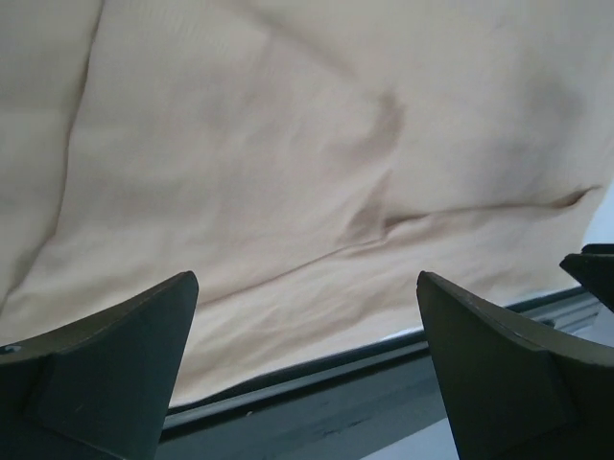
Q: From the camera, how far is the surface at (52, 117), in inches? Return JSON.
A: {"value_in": 6.1}
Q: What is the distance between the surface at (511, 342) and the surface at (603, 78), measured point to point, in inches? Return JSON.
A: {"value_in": 15.3}
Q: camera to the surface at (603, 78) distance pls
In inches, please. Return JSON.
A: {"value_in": 13.2}
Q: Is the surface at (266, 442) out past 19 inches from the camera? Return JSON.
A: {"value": false}
